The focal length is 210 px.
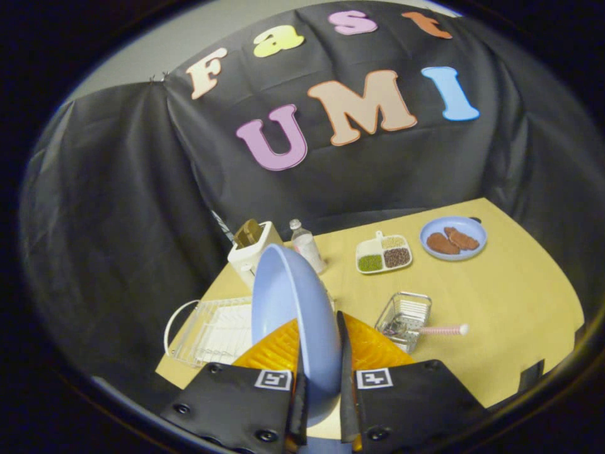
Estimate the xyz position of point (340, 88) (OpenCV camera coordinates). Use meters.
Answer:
(0.132, -0.658, 0.656)

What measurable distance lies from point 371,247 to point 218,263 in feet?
2.576

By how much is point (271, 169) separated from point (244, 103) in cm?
41.5

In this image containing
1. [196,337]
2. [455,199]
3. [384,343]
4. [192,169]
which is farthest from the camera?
[192,169]

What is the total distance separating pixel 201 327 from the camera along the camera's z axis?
1.748 feet

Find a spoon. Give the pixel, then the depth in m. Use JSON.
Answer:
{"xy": [441, 330], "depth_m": 0.185}

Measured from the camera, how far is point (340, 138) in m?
0.782

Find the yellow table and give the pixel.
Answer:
[504, 315]

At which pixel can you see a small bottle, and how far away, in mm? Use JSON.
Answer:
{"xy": [305, 246], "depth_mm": 574}

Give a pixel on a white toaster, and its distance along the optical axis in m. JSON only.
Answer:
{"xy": [249, 248], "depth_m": 0.599}

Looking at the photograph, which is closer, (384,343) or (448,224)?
(384,343)

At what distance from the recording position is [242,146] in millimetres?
913

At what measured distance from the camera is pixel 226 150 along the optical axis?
931mm

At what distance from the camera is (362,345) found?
0.288 feet

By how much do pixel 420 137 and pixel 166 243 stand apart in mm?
1200

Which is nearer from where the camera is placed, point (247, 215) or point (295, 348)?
point (295, 348)

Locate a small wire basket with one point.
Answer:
(403, 318)

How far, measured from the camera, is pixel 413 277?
0.451 m

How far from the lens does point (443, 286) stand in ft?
1.248

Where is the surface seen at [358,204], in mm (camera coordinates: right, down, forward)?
(257, -120, 920)

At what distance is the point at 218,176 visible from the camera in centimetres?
100.0

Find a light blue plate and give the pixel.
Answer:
(290, 309)

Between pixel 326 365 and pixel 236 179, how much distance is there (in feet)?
3.444
